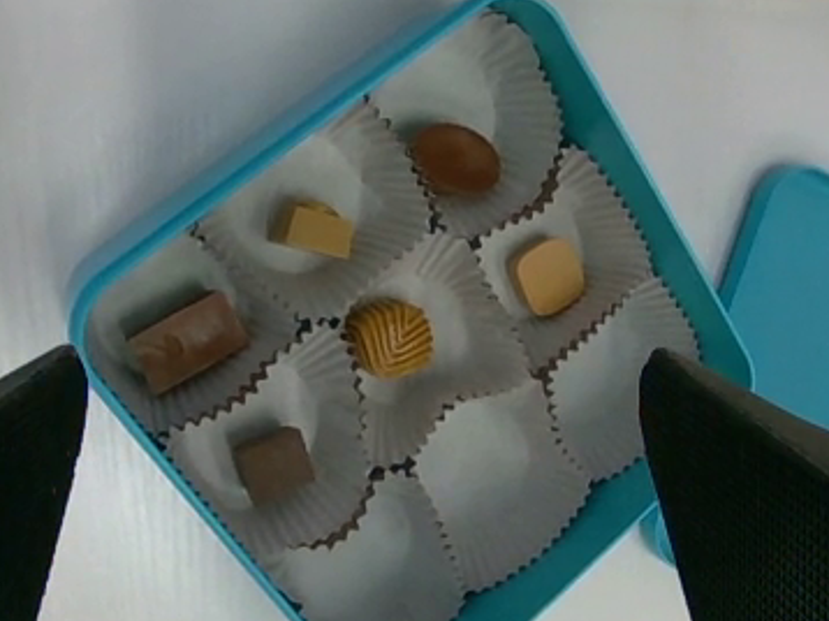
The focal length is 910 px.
> If we cropped this photo down to only its right half, would the brown chocolate near (x=186, y=344) still be in it?
No
> Suppose a toy car drives from the brown chocolate near (x=186, y=344) straight to the photo's right side. Does it have to cross the middle of the photo?
Yes
> Seen from the wrist camera, if the gripper carried a box over to the tan chocolate near (x=547, y=269), which way would the gripper move, left or right?
Right
> Would a gripper entering from the right border of the photo reach the tan chocolate near (x=547, y=269) sooner than one entering from the left border?
Yes
